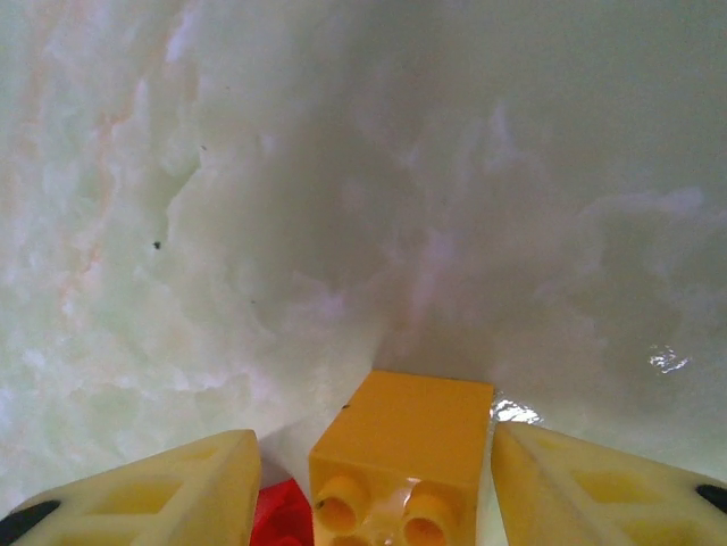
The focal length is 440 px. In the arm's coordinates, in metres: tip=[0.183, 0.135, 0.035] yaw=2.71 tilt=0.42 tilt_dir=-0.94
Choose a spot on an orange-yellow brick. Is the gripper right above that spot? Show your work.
Orange-yellow brick: pixel (398, 461)
Spot straight below the gripper: (375, 447)
Gap right in the image ~ 0.008 m
Gap up in the image ~ 0.005 m (measured parallel to the ground, though from here the point appears below the landing spot)
Image right, in the arm's axes = (cos(yaw), sin(yaw)) = (cos(2.71), sin(2.71)) = (-0.908, 0.418)
Image up, in the arm's axes = (-sin(yaw), cos(yaw)) = (-0.418, -0.908)
Move = gap right * image right + gap up * image up = 0.008 * (-0.908, 0.418) + 0.005 * (-0.418, -0.908) = (-0.009, -0.001) m
Goal = tip + move = (0.183, 0.135) + (-0.009, -0.001) = (0.174, 0.134) m
Length of the move = sqrt((-0.009)**2 + (-0.001)**2) = 0.009 m
Lined up (within 0.02 m)? 0.009 < 0.02, so yes
